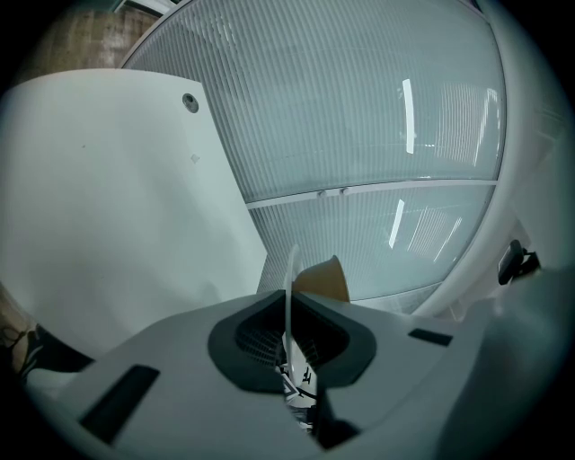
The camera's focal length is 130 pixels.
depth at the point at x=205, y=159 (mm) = 335
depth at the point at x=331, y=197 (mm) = 585
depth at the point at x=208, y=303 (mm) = 300
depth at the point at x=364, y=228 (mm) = 666
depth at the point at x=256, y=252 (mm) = 612
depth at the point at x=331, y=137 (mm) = 439
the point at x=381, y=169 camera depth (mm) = 481
